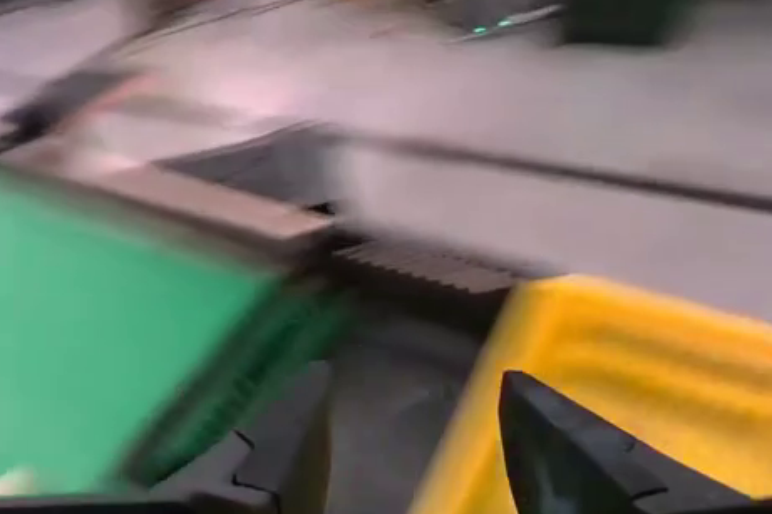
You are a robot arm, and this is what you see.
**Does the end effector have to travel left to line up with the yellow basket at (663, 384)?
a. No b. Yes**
a

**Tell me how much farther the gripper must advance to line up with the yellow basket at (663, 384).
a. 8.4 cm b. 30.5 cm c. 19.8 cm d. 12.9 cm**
a

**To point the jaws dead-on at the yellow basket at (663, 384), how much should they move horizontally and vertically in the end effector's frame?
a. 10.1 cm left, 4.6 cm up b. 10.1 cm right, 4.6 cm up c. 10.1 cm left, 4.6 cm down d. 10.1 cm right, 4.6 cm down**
d

